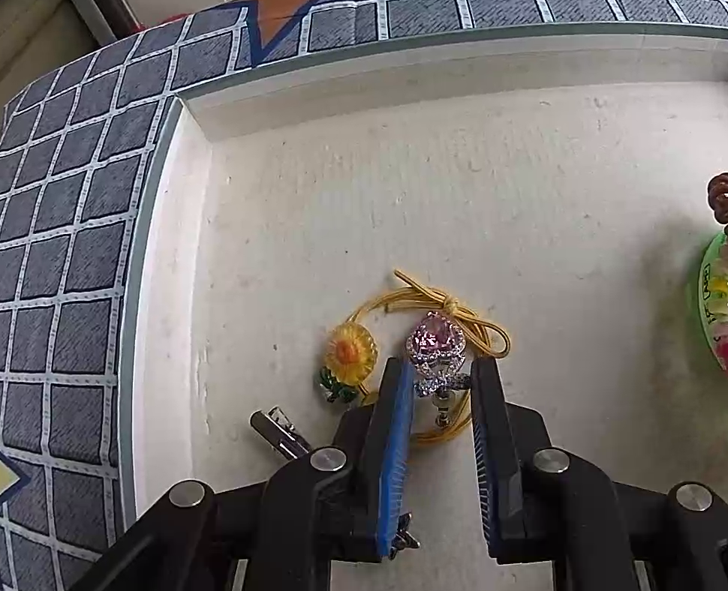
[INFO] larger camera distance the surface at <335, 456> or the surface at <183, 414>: the surface at <183, 414>
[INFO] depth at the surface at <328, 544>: 7 cm
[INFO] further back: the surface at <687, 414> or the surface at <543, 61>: the surface at <543, 61>
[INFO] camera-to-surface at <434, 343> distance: 14 cm
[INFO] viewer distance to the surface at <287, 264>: 17 cm
